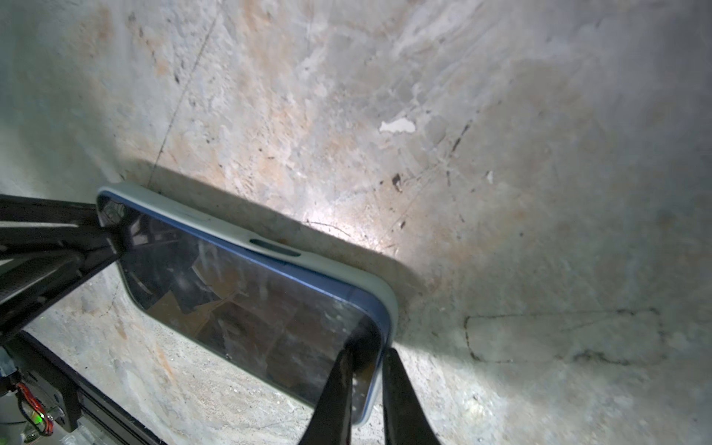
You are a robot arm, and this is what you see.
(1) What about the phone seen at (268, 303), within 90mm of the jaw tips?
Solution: Yes
